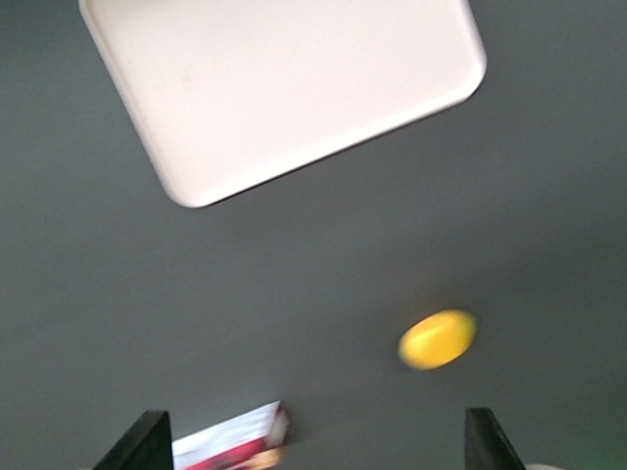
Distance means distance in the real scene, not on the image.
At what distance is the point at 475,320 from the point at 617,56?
338 mm

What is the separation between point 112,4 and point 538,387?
2.205 ft

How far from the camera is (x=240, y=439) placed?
584 millimetres

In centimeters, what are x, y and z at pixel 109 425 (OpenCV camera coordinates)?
(-26.6, 25.0, 67.1)

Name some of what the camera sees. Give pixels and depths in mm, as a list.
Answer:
- box [225, 444]: 587 mm
- whole tray [283, 55]: 561 mm

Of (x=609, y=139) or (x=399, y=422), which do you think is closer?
(x=609, y=139)

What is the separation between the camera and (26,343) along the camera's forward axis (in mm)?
655

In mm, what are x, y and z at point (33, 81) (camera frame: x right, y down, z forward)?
(-312, -171, 590)

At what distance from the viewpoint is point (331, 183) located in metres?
0.59

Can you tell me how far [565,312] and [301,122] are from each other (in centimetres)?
39.1

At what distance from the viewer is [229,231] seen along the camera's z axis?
60.7 cm

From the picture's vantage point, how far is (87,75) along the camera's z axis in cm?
58.4

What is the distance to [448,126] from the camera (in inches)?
22.12

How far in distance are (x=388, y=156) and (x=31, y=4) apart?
1.381 feet

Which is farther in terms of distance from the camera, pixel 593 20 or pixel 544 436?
pixel 544 436

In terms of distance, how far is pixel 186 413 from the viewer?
66.0 centimetres

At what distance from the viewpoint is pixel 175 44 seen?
1.863 ft

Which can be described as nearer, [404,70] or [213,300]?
[404,70]
